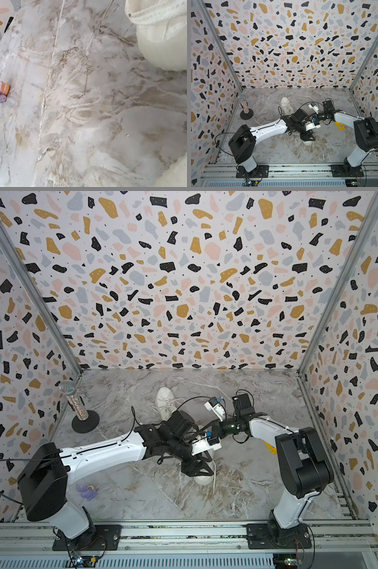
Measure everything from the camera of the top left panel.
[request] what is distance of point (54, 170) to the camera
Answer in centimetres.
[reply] 28.8
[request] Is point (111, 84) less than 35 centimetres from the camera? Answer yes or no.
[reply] Yes
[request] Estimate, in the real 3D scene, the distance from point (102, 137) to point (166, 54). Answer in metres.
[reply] 0.107
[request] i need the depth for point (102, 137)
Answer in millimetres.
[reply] 251
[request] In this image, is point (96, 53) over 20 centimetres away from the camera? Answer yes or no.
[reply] Yes
